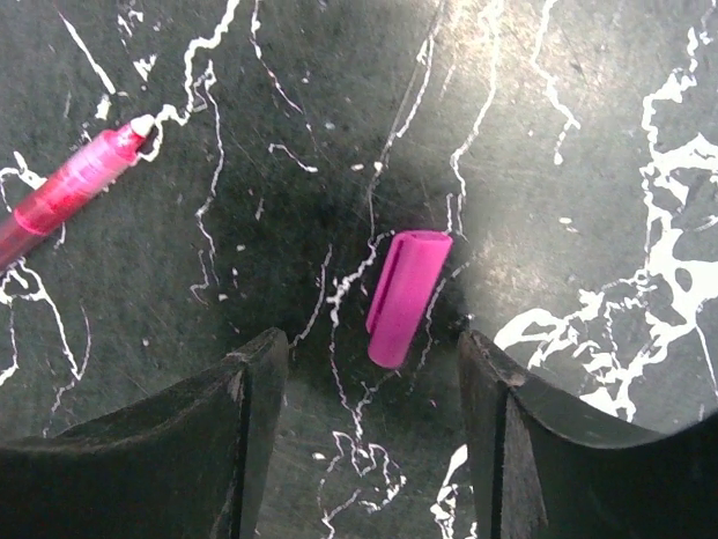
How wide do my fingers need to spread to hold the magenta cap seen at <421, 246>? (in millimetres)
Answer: approximately 15 millimetres
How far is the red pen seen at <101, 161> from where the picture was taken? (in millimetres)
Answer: approximately 121 millimetres
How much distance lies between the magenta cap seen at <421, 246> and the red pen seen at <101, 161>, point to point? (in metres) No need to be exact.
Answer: approximately 0.08 metres
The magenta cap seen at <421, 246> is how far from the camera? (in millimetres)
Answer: approximately 135 millimetres
